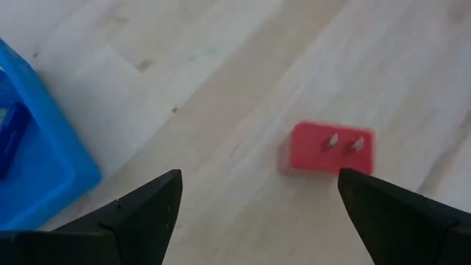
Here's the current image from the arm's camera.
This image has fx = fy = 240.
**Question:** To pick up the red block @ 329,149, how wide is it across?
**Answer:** 2.6 centimetres.

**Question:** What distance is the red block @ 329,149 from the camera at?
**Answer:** 12.9 centimetres.

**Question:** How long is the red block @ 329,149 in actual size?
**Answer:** 4.5 centimetres.

